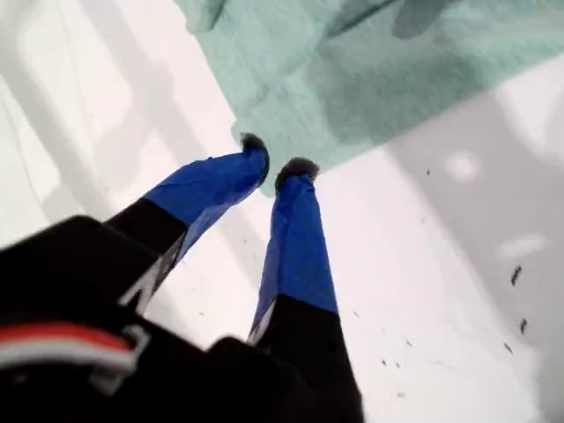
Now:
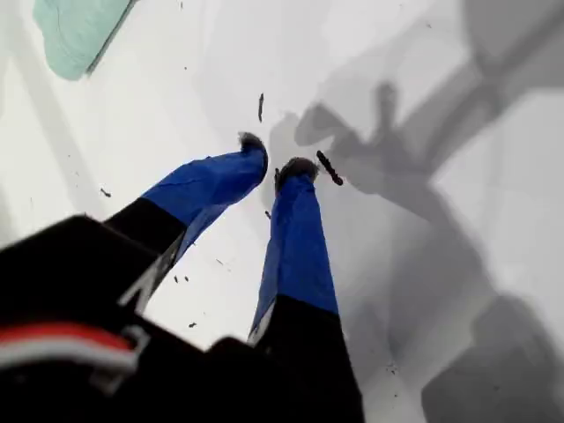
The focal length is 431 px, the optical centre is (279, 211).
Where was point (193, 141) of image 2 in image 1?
[407, 237]
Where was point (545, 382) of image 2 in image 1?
out of view
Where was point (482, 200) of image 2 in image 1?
out of view
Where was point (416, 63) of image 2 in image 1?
out of view
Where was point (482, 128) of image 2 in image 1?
out of view
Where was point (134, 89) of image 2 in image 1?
[339, 188]
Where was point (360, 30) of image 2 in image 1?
out of view
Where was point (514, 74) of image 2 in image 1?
out of view
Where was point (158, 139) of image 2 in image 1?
[363, 230]
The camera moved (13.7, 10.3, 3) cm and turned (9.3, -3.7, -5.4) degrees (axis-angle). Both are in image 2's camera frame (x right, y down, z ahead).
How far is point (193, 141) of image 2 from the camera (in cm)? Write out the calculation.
In image 1: (407, 237)
Lens distortion: small
Corrected for the turn = (407, 237) rotated by (-9.3, 3.7, 5.4) degrees = (435, 324)
Disparity in x = 435 - 193 = 242 px
Pixels from centre = 435 - 279 = 156 px
Depth = (focal length * move right - pixels from centre * move ahead) / disparity = (431 * 13.7 - 156 * 3) / 242 = (5904.7 - 468) / 242 = 5436.7 / 242 = 22.5 cm
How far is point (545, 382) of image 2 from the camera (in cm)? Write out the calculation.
In image 1: out of view, so can't triangulate
Estimated depth ~ 15.1 cm
